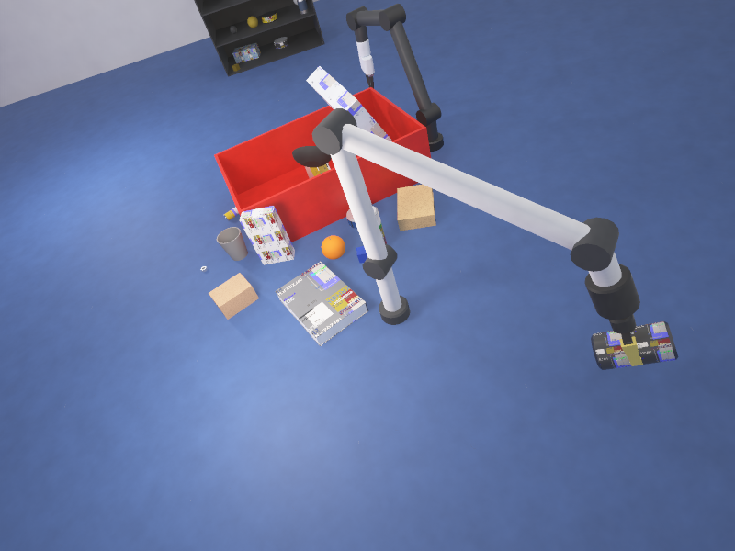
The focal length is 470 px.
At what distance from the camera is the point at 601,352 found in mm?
816

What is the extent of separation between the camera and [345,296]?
1174mm

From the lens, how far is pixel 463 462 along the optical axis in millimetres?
861

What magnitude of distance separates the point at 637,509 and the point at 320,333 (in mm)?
693

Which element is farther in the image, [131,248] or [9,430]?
[131,248]

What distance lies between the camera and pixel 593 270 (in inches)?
27.29

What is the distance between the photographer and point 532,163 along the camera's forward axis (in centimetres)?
142.6

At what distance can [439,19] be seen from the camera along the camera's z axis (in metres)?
2.447

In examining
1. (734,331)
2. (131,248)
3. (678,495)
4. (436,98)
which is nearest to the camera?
(678,495)

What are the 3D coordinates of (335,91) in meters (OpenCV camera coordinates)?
(-0.092, -0.532, 1.353)

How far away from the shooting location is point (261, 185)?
5.581 feet

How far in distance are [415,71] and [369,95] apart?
0.831ft

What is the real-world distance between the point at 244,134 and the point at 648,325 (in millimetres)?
1740

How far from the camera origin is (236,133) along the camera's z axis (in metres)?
2.057

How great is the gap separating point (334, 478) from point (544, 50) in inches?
73.07

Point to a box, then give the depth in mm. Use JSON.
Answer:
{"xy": [233, 296], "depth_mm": 1240}

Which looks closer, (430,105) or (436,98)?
(430,105)

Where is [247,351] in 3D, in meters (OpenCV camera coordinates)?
(-0.299, 0.189, 1.168)

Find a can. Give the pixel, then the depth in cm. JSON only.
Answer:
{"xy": [648, 342], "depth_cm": 78.1}
